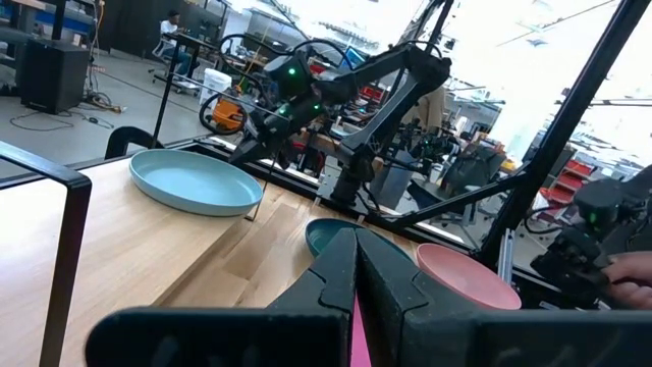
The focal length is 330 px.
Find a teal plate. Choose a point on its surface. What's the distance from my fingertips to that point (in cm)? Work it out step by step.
Where the fingertips would meet: at (359, 244), depth ≈ 11.0 cm
Teal plate: at (191, 181), depth ≈ 49.0 cm
Ahead = object depth - fingertip depth = 49.0 - 11.0 = 38.0 cm
Right of the fingertips ≈ -21.5 cm
Down from the fingertips ≈ -2.6 cm
Straight-line distance = √(ahead² + right² + down²) = √(38.0² + (-21.5)² + (-2.6)²) = 43.7 cm
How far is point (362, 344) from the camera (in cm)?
38.6
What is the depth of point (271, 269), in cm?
46.0
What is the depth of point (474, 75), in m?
4.494
